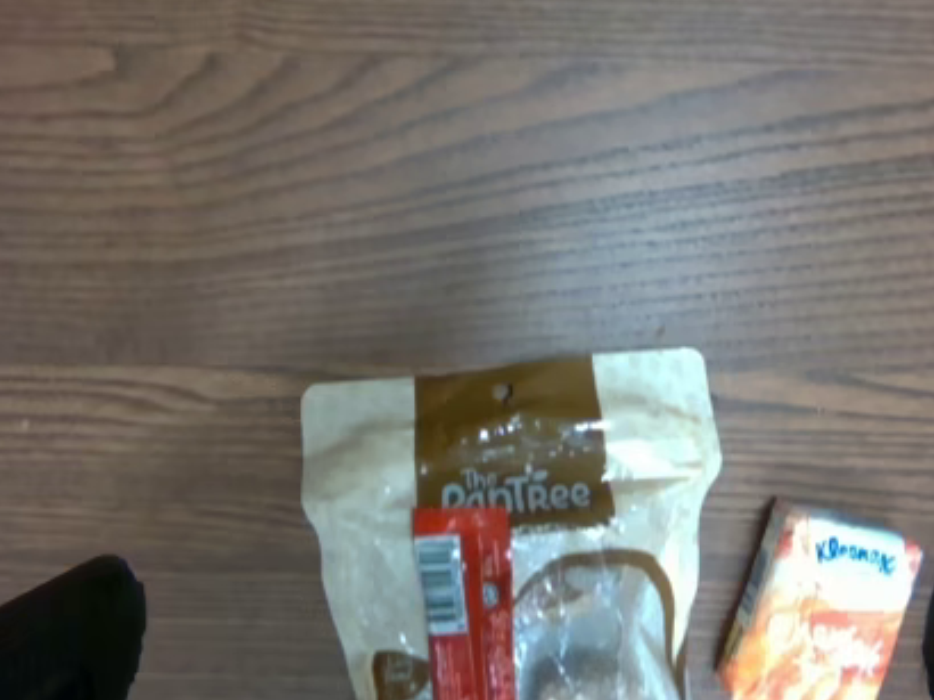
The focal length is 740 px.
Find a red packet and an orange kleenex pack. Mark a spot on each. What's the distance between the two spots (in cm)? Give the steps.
Red packet: at (461, 536), depth ≈ 25.3 cm
Orange kleenex pack: at (830, 584), depth ≈ 26.3 cm
Gap across the image ≈ 13.3 cm
Depth gap = 26.3 − 25.3 = 1.0 cm
Total distance = √(gap across the image² + depth gap²) = √(13.3² + 1.0²) = 13.3 cm
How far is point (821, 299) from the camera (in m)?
0.29
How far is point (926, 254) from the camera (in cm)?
29.1
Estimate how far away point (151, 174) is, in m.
0.28
